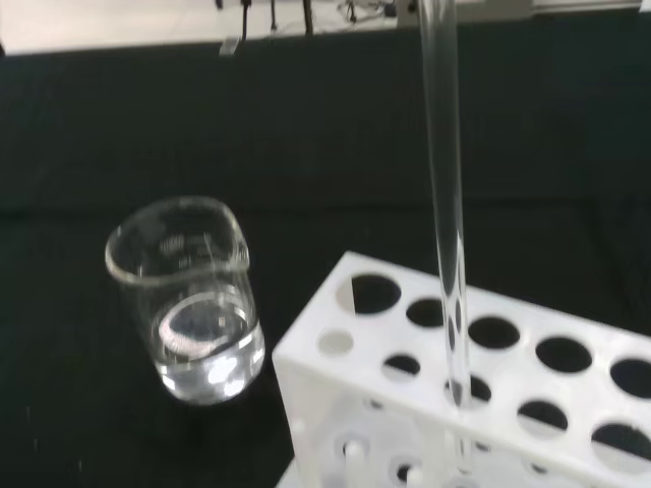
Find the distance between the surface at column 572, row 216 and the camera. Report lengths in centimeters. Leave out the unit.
45.0
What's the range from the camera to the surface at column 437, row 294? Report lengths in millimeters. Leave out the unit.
285
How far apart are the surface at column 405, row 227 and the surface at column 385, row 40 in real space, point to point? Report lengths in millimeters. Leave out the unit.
338
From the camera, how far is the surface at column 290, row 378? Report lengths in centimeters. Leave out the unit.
27.8
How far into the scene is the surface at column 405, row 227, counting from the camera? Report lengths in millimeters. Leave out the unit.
462
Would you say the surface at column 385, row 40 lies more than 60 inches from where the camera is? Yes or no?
No
